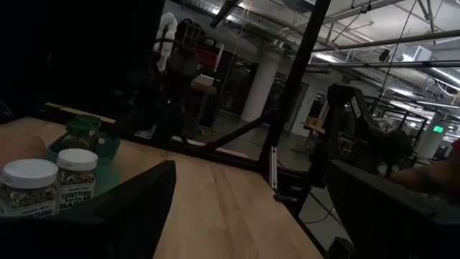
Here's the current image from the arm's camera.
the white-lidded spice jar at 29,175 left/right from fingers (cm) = left: 22
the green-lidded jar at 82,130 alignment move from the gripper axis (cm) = left: 28, then down: 8
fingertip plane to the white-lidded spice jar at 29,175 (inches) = 4
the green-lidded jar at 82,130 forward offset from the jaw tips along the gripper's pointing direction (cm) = 30
